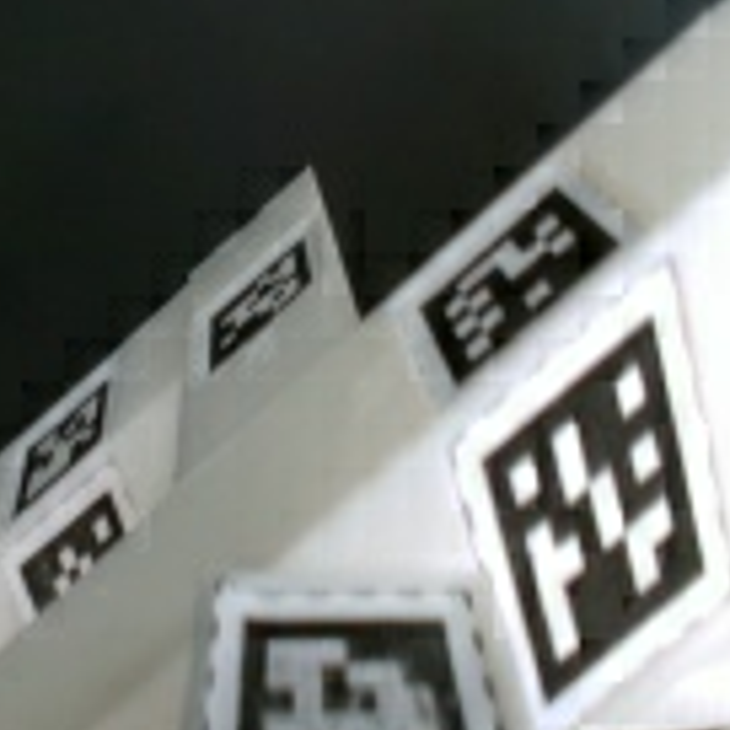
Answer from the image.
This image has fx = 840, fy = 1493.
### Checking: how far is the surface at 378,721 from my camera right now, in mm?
About 68 millimeters

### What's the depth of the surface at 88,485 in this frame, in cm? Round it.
About 16 centimeters

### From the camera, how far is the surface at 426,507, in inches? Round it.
About 4 inches

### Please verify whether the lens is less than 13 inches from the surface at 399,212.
Yes

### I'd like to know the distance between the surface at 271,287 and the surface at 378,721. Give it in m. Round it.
About 0.09 meters

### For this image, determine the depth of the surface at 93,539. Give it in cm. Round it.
About 16 centimeters

